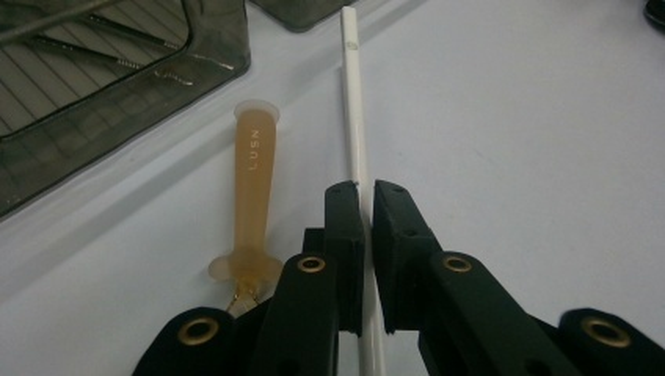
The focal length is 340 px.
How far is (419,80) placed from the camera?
20.1cm

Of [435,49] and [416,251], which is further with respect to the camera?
[435,49]

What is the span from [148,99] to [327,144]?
0.273 ft

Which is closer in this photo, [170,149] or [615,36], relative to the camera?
[170,149]

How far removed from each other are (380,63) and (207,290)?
157mm

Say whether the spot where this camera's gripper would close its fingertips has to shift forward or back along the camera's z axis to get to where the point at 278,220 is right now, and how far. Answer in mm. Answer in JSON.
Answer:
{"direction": "forward", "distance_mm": 34}

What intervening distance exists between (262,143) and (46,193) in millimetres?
92

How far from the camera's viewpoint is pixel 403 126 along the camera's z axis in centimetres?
18.2

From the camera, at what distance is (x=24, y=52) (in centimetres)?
17.8

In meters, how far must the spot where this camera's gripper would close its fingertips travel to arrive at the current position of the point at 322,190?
0.047

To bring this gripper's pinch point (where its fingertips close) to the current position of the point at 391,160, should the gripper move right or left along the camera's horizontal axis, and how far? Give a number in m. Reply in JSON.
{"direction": "right", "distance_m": 0.020}

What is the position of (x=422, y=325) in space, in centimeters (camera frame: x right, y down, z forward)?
(1.9, 2.9, 7.2)

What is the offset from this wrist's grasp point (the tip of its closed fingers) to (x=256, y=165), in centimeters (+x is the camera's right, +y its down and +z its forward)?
(-4.2, -1.7, 3.0)

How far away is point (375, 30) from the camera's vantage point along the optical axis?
0.723ft

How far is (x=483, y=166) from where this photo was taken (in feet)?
0.571

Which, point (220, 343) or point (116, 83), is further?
point (116, 83)

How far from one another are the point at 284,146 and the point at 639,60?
9.94 inches

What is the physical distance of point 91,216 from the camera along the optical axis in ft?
0.457

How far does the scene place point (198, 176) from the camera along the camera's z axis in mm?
155

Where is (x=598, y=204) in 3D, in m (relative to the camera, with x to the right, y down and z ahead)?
(0.133, 0.008, 0.170)

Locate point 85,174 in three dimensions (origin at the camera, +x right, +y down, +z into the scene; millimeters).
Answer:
(-109, -6, 148)

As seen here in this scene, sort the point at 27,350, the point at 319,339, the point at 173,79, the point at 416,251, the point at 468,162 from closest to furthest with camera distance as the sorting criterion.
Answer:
the point at 319,339
the point at 416,251
the point at 27,350
the point at 173,79
the point at 468,162

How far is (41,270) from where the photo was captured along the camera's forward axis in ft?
0.416

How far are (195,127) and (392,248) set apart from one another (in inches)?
5.15

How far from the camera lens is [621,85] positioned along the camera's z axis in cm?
21.8

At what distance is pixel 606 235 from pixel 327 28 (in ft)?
0.626

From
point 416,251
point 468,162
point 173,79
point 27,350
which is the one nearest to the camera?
point 416,251
